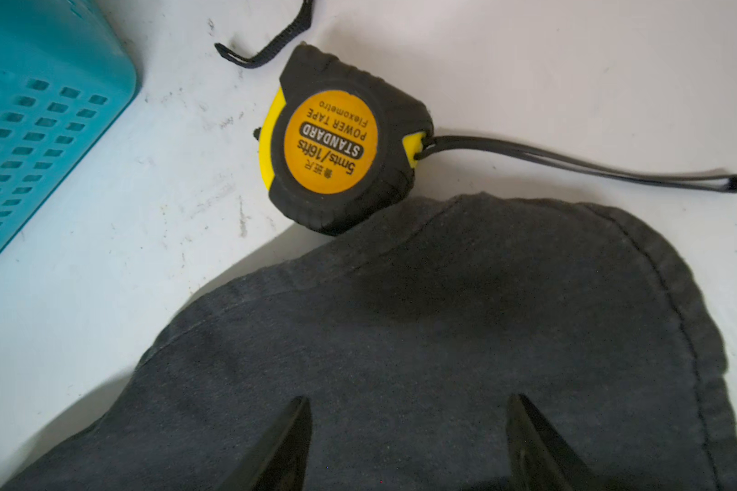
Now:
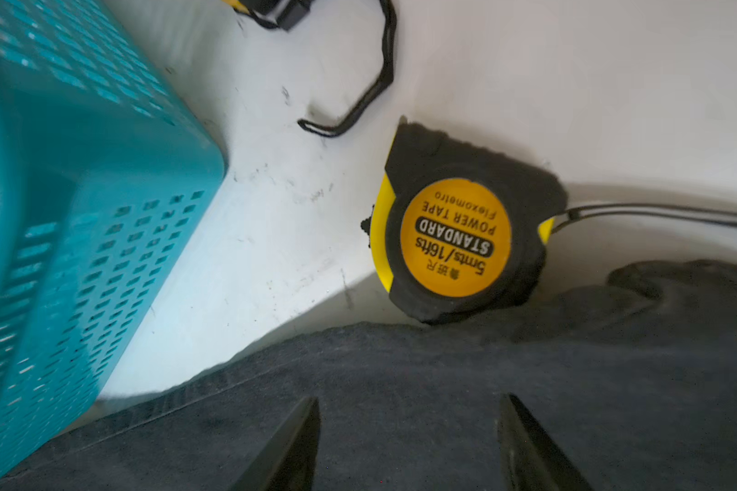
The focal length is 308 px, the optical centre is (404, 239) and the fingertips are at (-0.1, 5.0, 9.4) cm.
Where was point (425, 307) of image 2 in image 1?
[298, 201]
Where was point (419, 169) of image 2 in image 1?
[308, 81]
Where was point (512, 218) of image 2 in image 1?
[380, 126]
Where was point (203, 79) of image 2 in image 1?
[130, 1]
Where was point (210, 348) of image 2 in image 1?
[83, 277]
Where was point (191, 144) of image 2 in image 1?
[98, 44]
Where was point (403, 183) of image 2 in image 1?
[293, 92]
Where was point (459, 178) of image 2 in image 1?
[341, 90]
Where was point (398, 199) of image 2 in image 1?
[287, 105]
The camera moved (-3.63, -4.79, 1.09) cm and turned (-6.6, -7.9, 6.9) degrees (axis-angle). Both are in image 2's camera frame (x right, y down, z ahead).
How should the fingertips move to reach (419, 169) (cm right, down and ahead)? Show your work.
Match in image 1: (308, 81)
Lens distortion: small
With the camera's turn undone = (308, 81) rotated by (6.6, 7.9, -6.9) degrees = (328, 51)
Shift in y = 51 - 169 = -118 px
Pixels from centre = 51 - 239 = -188 px
Depth = (focal length · move down - pixels from centre · move ahead) / shift = (308 · (-4.79) - (-188) · 1.09) / (-118) = (-1475.32 - (-204.92)) / (-118) = -1270.4 / (-118) = 10.8 cm
Right of the camera ≈ 0.5 cm
Down from the camera ≈ -2.3 cm
From the fingertips = (right, down, depth) - fingertips = (0.5, -2.3, 10.8) - (-0.1, 5.0, 9.4) = (0.6, -7.3, 1.4) cm
Between the fingers? no
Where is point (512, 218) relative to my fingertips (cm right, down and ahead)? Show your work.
Match in image 1: (380, 126)
Lens distortion: small
With the camera's turn undone = (380, 126) rotated by (6.6, 7.9, -6.9) degrees = (406, 86)
Shift in y = 86 - 218 = -132 px
Pixels from centre = 86 - 239 = -153 px
Depth = (focal length · move down - pixels from centre · move ahead) / shift = (308 · (-4.79) - (-153) · 1.09) / (-132) = (-1475.32 - (-166.77)) / (-132) = -1308.55 / (-132) = 9.9 cm
Right of the camera = (x - centre x) · depth / focal length = (512 - 404) · 9.9 / 308 = 3.5 cm
Down from the camera = (y - centre y) · depth / focal length = (218 - 239) · 9.9 / 308 = -0.7 cm
From the fingertips = (right, down, depth) - fingertips = (3.5, -0.7, 9.9) - (-0.1, 5.0, 9.4) = (3.6, -5.7, 0.5) cm
Between the fingers? no
